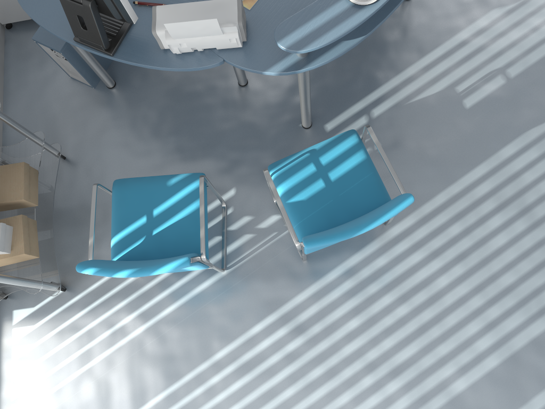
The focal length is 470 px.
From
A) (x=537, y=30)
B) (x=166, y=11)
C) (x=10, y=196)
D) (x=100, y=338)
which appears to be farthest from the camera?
(x=537, y=30)

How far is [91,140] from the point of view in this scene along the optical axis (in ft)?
9.52

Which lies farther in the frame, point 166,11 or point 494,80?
point 494,80

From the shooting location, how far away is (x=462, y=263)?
251cm

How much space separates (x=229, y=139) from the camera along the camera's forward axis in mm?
2817

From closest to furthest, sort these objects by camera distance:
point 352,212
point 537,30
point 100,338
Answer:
point 352,212 < point 100,338 < point 537,30

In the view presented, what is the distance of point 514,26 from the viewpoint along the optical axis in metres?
2.83

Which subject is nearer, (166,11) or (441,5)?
(166,11)

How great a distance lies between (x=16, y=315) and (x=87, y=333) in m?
0.44

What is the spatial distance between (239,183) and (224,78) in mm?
691

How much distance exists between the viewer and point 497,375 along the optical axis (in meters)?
2.35

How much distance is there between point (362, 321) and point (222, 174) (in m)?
1.13

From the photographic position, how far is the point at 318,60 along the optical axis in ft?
6.71

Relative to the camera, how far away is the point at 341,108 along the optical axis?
280 centimetres

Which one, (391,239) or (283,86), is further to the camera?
(283,86)

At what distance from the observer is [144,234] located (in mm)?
2299

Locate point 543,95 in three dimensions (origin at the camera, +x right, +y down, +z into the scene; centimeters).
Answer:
(155, -62, 270)

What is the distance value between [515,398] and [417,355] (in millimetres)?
499

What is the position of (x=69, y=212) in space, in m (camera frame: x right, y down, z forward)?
(-1.20, 0.05, 2.80)

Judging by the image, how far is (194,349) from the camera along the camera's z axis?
2.53 metres

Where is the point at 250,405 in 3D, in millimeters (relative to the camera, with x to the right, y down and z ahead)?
(-114, 1031, 2429)

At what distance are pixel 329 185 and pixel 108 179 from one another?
1374 millimetres

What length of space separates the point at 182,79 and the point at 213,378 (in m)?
1.78
